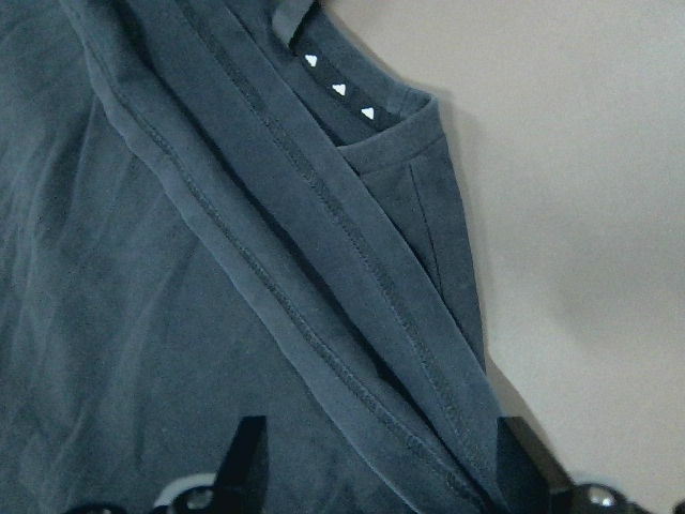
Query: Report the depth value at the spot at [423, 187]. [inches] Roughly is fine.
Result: The camera is 10 in from the spot at [423, 187].
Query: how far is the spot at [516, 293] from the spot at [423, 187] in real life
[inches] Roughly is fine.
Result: 3 in
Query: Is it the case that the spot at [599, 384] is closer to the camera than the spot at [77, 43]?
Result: Yes
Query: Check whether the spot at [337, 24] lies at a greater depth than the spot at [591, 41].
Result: Yes
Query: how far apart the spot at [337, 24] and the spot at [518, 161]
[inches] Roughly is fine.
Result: 5 in
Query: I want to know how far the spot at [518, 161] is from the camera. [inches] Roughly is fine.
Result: 9 in.
